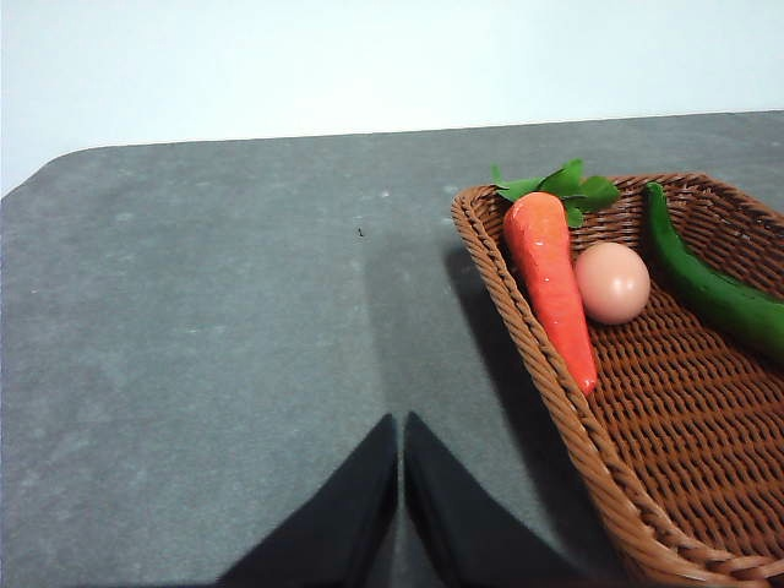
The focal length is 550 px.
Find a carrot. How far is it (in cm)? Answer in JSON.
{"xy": [551, 276], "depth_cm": 31.8}
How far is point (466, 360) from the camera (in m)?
0.33
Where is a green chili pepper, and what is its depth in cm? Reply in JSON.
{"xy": [718, 294], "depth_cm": 32.0}
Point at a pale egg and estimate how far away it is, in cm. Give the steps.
Position in the image: (611, 283)
Edges: (603, 241), (625, 323)
Apparent span = √((625 - 603)² + (323 - 241)²) = 85 px
Physical span ≈ 5.3 cm
Distance = focal length · physical span / apparent span = 550 · 5.3 / 85 = 34.3 cm
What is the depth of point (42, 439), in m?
0.29
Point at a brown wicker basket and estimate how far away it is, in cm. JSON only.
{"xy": [686, 418], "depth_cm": 27.3}
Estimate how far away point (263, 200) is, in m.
0.55
